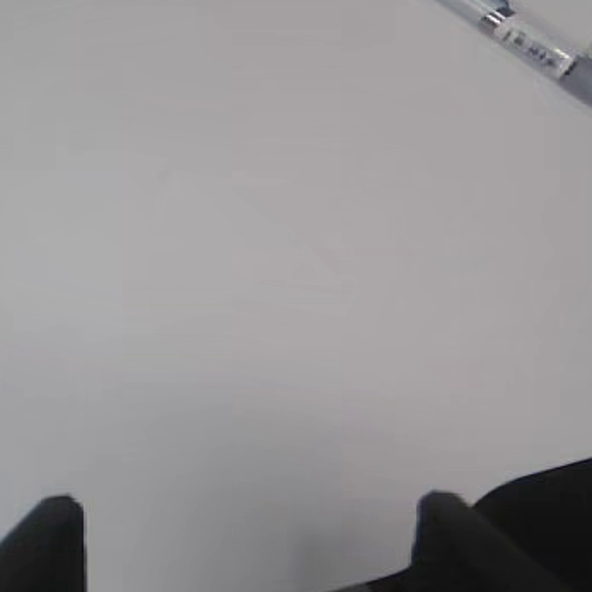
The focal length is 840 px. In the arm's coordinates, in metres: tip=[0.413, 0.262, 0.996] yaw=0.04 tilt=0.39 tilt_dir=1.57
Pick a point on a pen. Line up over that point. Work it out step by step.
Pen: at (563, 67)
Spot straight below the gripper: (233, 425)
Offset right in the picture ≈ 0.136 m
Offset up in the picture ≈ 0.149 m
Picture right, in the arm's axes = (cos(yaw), sin(yaw)) = (cos(0.04), sin(0.04)) = (0.999, 0.040)
Picture up, in the arm's axes = (-sin(yaw), cos(yaw)) = (-0.040, 0.999)
Move = offset right · picture right + offset up · picture up = 0.136 · (0.999, 0.040) + 0.149 · (-0.040, 0.999) = (0.130, 0.154) m
Goal = tip + move = (0.413, 0.262) + (0.130, 0.154) = (0.543, 0.416) m
Length of the move = √(0.130² + 0.154²) = 0.202 m
Lined up to begin with (within 0.02 m)? 0.202 ≥ 0.02, so no
